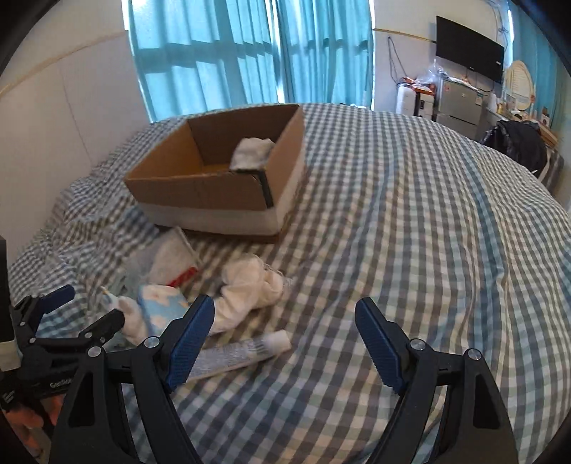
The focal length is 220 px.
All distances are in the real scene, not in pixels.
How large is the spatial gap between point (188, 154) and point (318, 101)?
6.903 feet

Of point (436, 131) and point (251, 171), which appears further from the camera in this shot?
point (436, 131)

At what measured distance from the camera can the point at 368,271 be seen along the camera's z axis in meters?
0.205

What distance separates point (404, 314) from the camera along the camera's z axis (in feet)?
0.548

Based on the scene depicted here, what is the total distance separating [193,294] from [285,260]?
0.378ft

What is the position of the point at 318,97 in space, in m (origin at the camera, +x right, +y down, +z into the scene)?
(0.345, -1.463, 1.917)

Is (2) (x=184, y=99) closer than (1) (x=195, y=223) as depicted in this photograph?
No

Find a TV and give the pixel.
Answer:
(468, 46)

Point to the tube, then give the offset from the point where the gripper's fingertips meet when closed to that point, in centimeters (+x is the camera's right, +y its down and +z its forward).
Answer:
(242,351), offset (-3.7, 5.9, 4.1)

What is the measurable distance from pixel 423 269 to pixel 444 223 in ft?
0.287

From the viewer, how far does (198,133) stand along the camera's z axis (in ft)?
1.171

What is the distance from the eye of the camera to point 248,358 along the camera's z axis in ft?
0.547

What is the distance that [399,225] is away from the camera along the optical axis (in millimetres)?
241

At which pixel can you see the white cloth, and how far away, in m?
(249,285), 0.188 m

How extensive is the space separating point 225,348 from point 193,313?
0.109m

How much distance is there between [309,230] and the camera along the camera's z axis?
273mm

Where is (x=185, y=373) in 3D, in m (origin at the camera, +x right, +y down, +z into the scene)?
(-0.039, 0.053, 0.069)

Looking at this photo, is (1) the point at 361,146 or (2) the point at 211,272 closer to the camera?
(2) the point at 211,272

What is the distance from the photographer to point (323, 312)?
0.640 feet

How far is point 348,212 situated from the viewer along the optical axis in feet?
0.900
